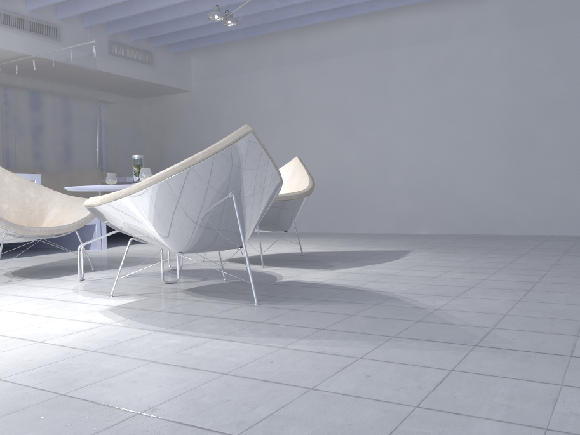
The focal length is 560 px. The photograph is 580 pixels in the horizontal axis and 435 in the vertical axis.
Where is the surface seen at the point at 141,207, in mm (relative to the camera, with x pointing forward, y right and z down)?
(2349, -619, -40)

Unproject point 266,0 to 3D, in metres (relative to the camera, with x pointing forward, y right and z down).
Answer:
(5.97, -0.25, -2.31)

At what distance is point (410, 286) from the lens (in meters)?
2.73

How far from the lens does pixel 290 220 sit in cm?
384

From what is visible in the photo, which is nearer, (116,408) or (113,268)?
(116,408)

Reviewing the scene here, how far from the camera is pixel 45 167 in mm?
5731

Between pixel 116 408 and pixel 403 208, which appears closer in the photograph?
pixel 116 408

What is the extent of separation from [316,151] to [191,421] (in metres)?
6.05

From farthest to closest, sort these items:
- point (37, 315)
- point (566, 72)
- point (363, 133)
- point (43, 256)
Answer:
point (363, 133) > point (566, 72) > point (43, 256) > point (37, 315)

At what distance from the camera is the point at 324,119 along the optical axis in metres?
6.96

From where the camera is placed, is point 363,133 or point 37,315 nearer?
point 37,315

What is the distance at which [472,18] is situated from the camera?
6.00 meters

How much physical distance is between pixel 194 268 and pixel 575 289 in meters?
2.24

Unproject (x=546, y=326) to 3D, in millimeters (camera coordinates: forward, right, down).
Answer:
(1855, 846, 358)

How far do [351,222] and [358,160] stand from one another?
2.45 ft

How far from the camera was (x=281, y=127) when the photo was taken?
728 cm

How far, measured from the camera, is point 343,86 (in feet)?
22.3

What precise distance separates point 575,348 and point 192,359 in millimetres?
1079

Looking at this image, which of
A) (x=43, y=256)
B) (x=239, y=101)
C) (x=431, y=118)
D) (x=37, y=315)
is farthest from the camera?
(x=239, y=101)

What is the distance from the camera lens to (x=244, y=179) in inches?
96.8

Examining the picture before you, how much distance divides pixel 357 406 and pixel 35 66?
5683mm

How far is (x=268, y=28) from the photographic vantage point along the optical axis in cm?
679

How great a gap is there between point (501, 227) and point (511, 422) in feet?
17.0
